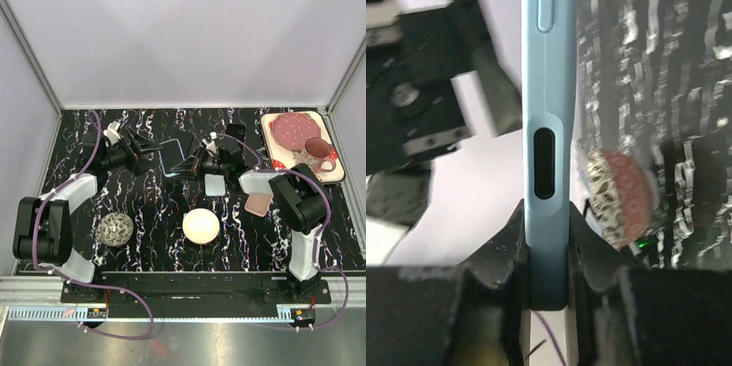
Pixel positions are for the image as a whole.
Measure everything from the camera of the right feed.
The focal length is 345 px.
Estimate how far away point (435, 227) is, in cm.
82.2
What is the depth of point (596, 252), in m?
0.087
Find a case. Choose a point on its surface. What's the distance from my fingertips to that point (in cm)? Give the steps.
Where the fingertips would meet: at (548, 204), depth ≈ 14.9 cm
Case: at (549, 76), depth ≈ 8.0 cm
Forward = object depth − fingertip depth = 8.0 − 14.9 = -6.9 cm
Right of the fingertips ≈ 0.1 cm
Down from the fingertips ≈ -3.8 cm
Distance = √(forward² + right² + down²) = √((-6.9)² + 0.1² + (-3.8)²) = 7.9 cm
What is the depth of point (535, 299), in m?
0.097
